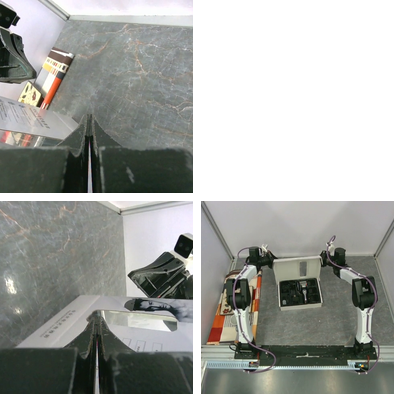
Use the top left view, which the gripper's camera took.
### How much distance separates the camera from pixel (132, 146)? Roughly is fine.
27 centimeters

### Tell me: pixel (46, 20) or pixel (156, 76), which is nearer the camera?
Pixel (156, 76)

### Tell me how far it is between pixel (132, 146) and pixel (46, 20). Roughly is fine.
64 centimeters

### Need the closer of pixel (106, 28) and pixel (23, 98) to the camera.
Pixel (106, 28)

